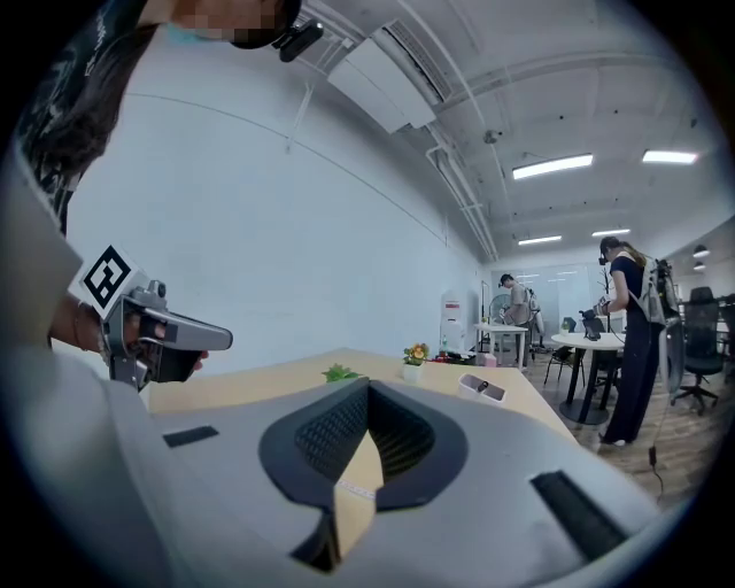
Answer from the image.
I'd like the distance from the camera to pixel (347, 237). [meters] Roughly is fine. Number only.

1.3

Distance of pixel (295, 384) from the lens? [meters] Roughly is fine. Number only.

0.5

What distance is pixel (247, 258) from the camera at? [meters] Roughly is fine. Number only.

0.8

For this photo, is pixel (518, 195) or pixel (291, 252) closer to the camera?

pixel (291, 252)

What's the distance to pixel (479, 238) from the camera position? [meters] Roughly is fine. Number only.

3.7

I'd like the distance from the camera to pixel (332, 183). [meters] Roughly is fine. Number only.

1.2

